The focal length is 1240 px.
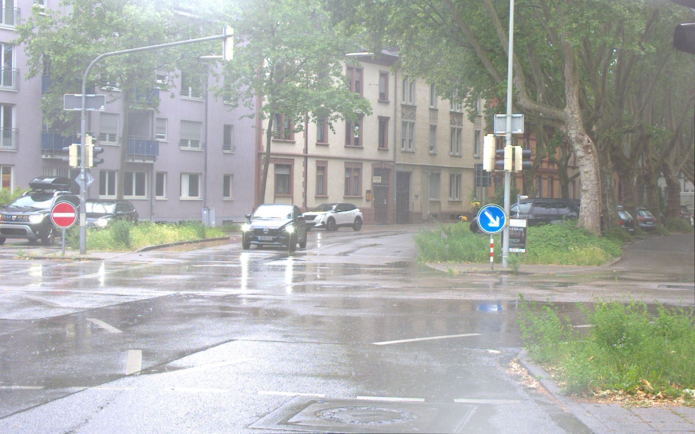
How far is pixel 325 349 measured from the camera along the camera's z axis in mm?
11806

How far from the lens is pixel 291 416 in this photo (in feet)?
27.6

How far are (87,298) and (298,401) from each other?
2171 centimetres

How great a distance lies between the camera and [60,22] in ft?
170

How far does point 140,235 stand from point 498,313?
1221cm

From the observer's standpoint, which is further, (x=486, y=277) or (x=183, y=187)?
(x=183, y=187)

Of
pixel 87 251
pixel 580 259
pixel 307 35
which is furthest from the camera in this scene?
pixel 307 35

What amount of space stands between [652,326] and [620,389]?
82 cm

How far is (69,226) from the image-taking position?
29.9 m

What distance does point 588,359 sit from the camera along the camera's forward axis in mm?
10626

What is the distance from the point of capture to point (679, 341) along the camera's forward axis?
38.1 feet

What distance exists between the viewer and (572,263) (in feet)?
104

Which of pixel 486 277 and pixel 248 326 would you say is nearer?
pixel 248 326

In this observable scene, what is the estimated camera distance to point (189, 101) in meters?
66.8

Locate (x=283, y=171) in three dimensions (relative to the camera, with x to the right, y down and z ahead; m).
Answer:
(-3.71, -2.42, 74.22)

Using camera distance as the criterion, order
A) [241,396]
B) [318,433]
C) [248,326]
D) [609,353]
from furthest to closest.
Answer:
1. [248,326]
2. [609,353]
3. [241,396]
4. [318,433]

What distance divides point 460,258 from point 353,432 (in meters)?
24.9

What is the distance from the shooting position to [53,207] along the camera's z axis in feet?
98.4

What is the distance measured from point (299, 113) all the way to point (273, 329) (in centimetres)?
5098

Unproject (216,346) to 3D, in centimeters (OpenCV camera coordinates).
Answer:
(-124, 129, 1196)

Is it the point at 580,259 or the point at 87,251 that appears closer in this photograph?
the point at 87,251

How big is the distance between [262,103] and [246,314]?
50120mm

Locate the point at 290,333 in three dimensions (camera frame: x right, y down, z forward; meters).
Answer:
(-0.58, 1.27, 13.05)
